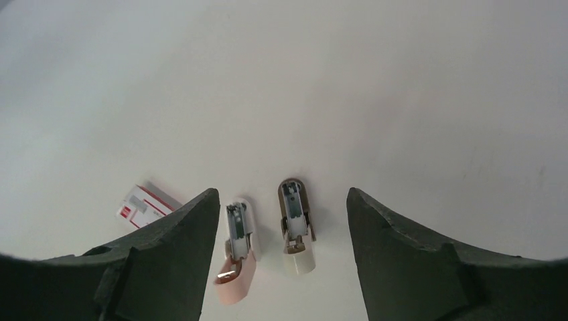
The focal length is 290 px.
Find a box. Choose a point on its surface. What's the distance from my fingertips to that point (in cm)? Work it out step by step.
Where the fingertips would meet: pixel (283, 193), depth ≈ 14.9 cm
Box: pixel (145, 208), depth ≈ 29.1 cm
Forward = object depth - fingertip depth = 29.1 - 14.9 = 14.2 cm
Right of the fingertips ≈ -14.2 cm
Down from the fingertips ≈ 3.2 cm
Total distance = √(forward² + right² + down²) = √(14.2² + (-14.2)² + 3.2²) = 20.3 cm
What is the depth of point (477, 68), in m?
0.312
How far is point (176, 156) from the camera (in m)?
0.328
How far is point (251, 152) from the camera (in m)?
0.314
